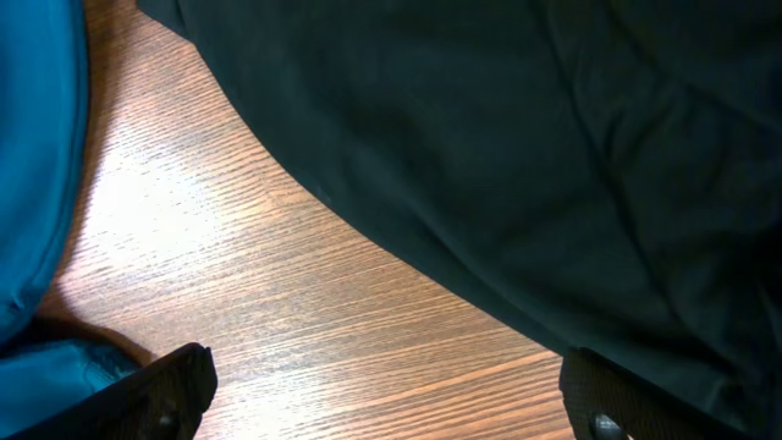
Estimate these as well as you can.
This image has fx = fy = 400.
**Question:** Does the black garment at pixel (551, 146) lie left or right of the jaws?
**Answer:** right

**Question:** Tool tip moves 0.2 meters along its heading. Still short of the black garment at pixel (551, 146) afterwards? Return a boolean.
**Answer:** false

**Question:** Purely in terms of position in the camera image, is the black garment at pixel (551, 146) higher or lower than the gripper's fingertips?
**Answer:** higher

